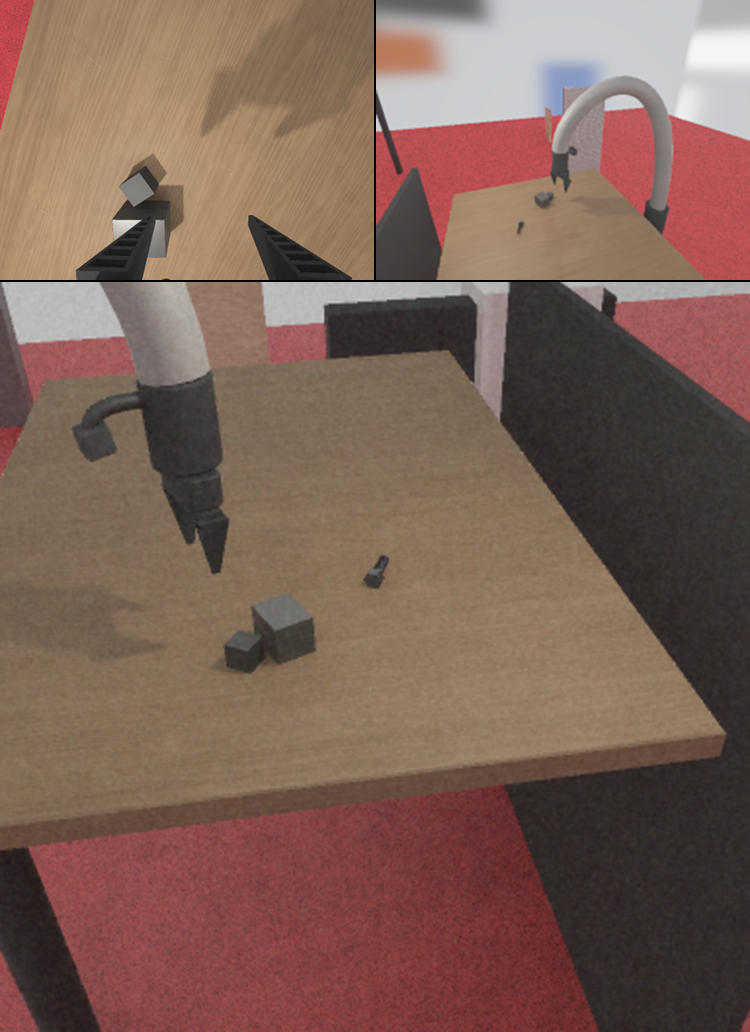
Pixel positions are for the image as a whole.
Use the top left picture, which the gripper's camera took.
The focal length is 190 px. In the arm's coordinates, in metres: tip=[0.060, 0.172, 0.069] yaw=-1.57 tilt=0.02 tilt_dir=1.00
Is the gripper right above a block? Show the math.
Block: pixel (137, 213)
Going straight down, the gripper lands at: (198, 177)
Gap right in the picture: about -0.063 m
Gap up in the picture: about -0.030 m
Picture right, in the arm's axes = (cos(yaw), sin(yaw)) = (cos(-1.57), sin(-1.57)) = (0.001, -1.000)
Picture up, in the arm's axes = (-sin(yaw), cos(yaw)) = (1.000, 0.001)
Move = gap right * picture right + gap up * picture up = -0.063 * (0.001, -1.000) + (-0.030) * (1.000, 0.001) = (-0.030, 0.063) m
Goal = tip + move = (0.060, 0.172) + (-0.030, 0.063) = (0.030, 0.235) m
Length of the move = sqrt((-0.030)^2 + 0.063^2) = 0.070 m
Lined up (within 0.02 m)? 0.070 >= 0.02, so no
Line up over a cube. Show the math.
Cube: pixel (139, 186)
Going straight down, the gripper lands at: (198, 177)
Gap right in the picture: about -0.061 m
Gap up in the picture: about -0.002 m
Picture right, in the arm's axes = (cos(yaw), sin(yaw)) = (cos(-1.57), sin(-1.57)) = (0.001, -1.000)
Picture up, in the arm's axes = (-sin(yaw), cos(yaw)) = (1.000, 0.001)
Move = gap right * picture right + gap up * picture up = -0.061 * (0.001, -1.000) + (-0.002) * (1.000, 0.001) = (-0.002, 0.061) m
Goal = tip + move = (0.060, 0.172) + (-0.002, 0.061) = (0.058, 0.233) m
Length of the move = sqrt((-0.002)^2 + 0.061^2) = 0.061 m
Already lined up (within 0.02 m)? 0.061 >= 0.02, so no
